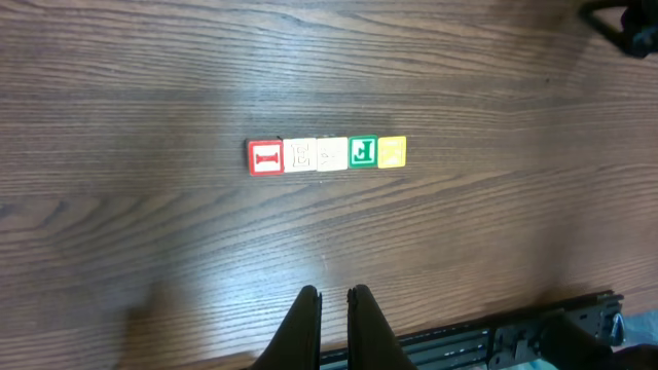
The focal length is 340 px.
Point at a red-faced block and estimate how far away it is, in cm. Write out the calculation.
Pixel: (263, 149)
Edge pixels: (265, 141), (265, 175)
Size in pixels = 175 - 141 = 34 px
Real size ≈ 2.9 cm
Distance = focal length × real size / size in pixels = 340 × 2.9 / 34 = 29.0 cm
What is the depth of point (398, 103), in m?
0.347
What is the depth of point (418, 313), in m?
0.422
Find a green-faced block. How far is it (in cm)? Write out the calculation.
Pixel: (362, 143)
Edge pixels: (362, 136), (362, 168)
Size in pixels = 168 - 136 = 32 px
Real size ≈ 3.0 cm
Distance = focal length × real size / size in pixels = 340 × 3.0 / 32 = 31.9 cm
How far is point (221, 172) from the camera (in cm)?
31.1
